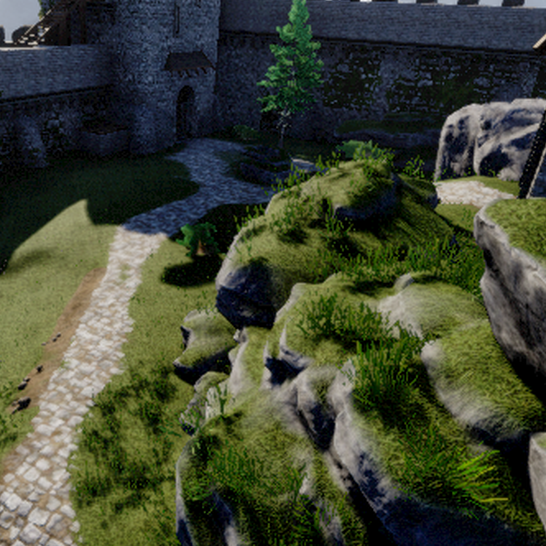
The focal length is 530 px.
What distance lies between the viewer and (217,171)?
33.6m

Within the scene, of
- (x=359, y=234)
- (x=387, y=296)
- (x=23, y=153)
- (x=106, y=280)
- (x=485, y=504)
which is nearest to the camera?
(x=485, y=504)

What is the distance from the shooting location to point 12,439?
1146 cm

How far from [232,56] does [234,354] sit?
4085 centimetres

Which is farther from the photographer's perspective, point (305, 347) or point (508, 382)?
point (305, 347)

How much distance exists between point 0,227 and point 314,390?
74.1 feet

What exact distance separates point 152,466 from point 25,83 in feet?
89.1

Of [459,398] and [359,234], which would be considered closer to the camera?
[459,398]

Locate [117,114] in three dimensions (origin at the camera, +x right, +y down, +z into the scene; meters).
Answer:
(-11.38, -11.51, 37.18)

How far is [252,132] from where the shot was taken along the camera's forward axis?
4299cm

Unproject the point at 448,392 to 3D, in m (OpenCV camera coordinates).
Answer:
(2.01, 1.43, 6.69)

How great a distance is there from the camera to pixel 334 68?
4504cm

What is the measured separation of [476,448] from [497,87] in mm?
40770

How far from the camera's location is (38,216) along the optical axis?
1002 inches

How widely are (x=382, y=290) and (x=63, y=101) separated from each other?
30382 millimetres

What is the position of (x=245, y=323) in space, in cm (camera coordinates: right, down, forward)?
(-62, 105, 1094)

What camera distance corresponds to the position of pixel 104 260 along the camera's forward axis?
2098cm

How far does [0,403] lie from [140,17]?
29.6 meters

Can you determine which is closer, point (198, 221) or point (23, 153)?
point (198, 221)

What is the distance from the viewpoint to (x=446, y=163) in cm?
2483

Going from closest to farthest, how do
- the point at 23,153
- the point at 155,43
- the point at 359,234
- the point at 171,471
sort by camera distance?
the point at 171,471 < the point at 359,234 < the point at 23,153 < the point at 155,43

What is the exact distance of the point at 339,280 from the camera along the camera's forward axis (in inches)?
402

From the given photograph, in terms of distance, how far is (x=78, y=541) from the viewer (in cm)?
942
